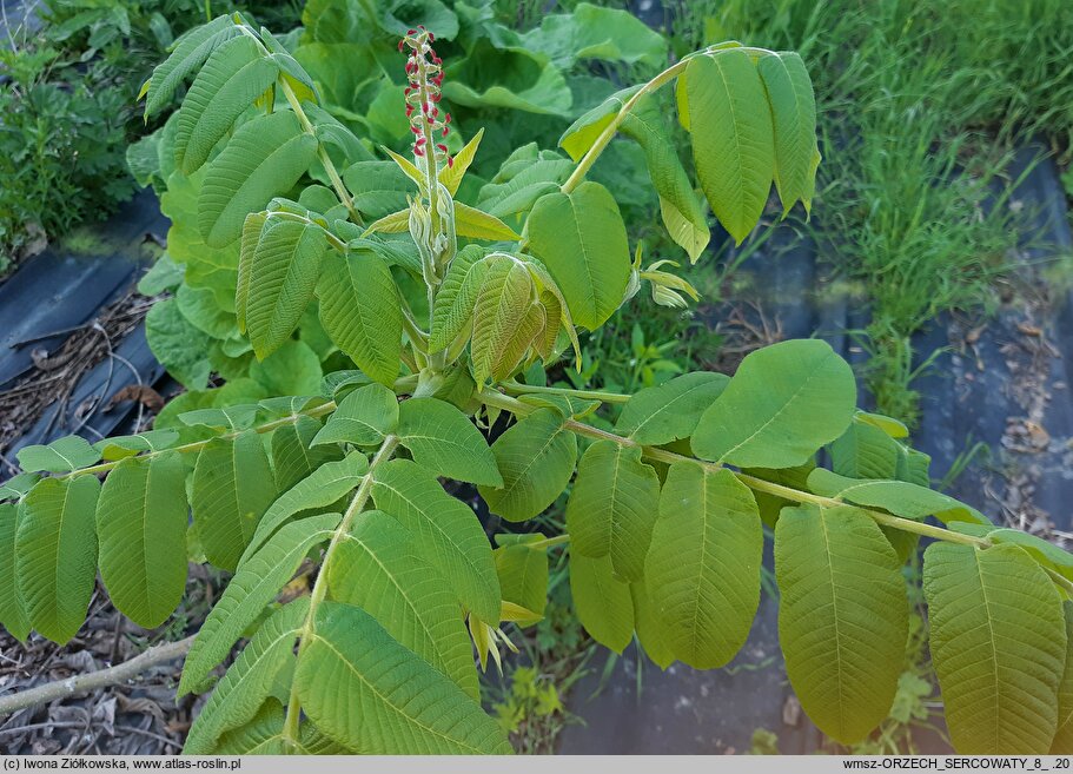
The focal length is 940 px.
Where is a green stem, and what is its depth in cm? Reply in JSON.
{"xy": [740, 475], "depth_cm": 50.1}
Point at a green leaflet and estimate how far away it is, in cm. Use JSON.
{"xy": [841, 616], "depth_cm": 44.0}
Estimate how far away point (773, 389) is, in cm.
50.6
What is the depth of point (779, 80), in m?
0.534
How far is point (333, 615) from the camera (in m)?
0.385
